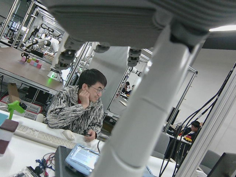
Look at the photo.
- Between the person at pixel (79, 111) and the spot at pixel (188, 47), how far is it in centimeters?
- Approx. 124.7 cm
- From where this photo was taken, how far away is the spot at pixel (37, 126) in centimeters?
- Approx. 109.5 cm
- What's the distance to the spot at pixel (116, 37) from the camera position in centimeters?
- Approx. 10.1 cm
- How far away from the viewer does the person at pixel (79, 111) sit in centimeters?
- Approx. 126.4 cm
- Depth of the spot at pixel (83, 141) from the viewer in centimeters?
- Approx. 119.2 cm
